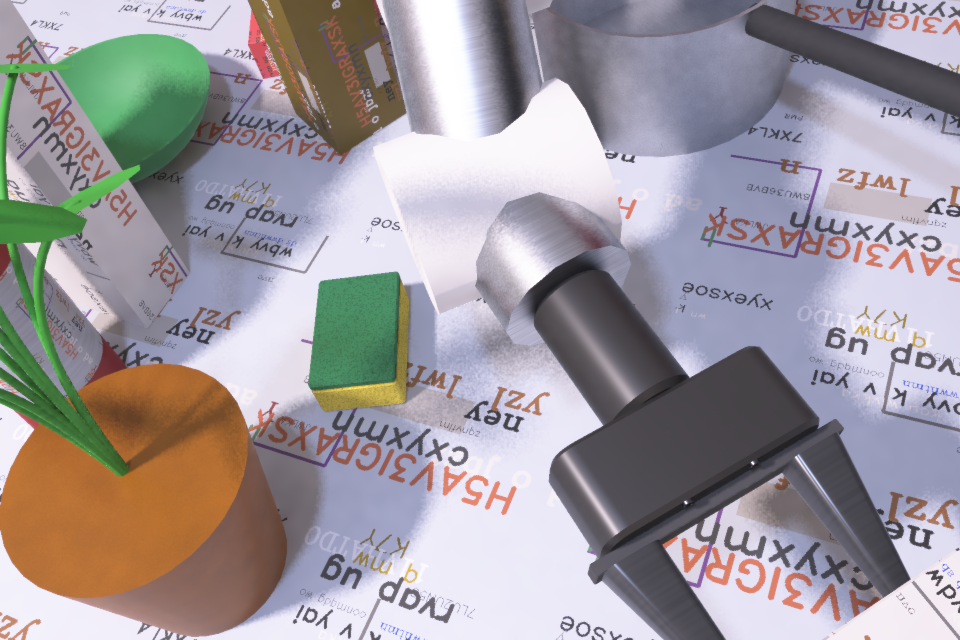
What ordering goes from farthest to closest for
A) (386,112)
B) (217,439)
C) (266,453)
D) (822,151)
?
(386,112), (822,151), (266,453), (217,439)

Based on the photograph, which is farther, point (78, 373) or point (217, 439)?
point (78, 373)

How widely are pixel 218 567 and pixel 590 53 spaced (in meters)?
0.42

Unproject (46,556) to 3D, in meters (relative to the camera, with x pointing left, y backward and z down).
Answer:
(0.217, -0.483, 0.119)

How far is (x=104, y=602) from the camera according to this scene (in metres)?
0.48

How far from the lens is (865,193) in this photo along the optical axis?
0.68 meters

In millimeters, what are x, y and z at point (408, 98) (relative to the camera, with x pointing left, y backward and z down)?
(35, -473, -109)

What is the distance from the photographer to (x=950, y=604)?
31.1 centimetres

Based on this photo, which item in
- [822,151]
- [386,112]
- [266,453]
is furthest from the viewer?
[386,112]

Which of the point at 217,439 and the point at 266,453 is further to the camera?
the point at 266,453

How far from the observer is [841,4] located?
806 mm

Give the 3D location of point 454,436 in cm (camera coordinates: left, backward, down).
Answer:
(1.7, -62.5, 7.6)

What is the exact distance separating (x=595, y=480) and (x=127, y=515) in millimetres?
247

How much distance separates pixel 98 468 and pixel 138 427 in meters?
0.03

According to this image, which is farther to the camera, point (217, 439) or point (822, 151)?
point (822, 151)

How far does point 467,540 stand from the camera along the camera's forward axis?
581 millimetres

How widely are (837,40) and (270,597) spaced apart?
48.7 cm

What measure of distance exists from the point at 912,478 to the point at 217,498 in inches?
15.31

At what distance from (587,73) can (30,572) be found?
48.1cm

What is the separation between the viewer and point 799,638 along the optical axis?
51.5 cm

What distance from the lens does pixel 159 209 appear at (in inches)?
31.50

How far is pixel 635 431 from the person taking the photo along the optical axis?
405 mm

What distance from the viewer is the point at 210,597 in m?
0.52
